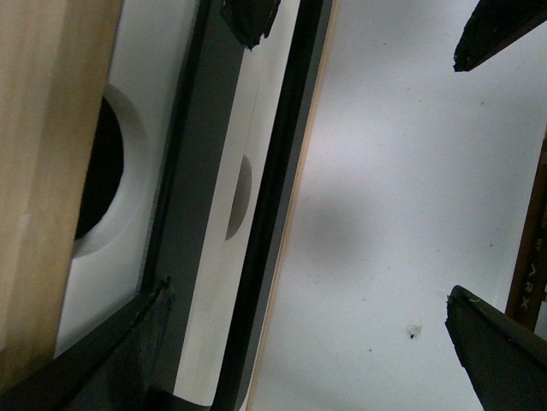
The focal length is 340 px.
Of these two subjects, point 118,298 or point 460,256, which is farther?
point 460,256

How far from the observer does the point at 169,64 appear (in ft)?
0.294

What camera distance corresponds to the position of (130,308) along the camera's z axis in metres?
0.081

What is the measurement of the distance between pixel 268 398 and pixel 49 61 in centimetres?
27.6

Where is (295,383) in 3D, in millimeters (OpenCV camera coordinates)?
(17, 138, 261)

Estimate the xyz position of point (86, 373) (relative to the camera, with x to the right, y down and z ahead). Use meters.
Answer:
(-0.035, 0.032, 0.063)

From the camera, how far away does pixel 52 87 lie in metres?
0.063

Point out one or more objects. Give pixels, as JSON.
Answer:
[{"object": "handle", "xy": [240, 199]}]

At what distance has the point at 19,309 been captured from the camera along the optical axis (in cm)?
6.5

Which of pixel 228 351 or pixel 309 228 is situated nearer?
pixel 228 351

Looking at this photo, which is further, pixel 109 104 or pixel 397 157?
pixel 397 157

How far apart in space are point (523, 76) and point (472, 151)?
0.183ft

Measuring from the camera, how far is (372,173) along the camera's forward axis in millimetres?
249

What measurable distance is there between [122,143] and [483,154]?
0.229m

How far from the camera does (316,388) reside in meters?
0.257

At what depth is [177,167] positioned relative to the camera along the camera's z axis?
0.096m

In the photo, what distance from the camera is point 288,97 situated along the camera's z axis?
0.099 metres

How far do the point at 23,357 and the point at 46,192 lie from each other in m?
0.034
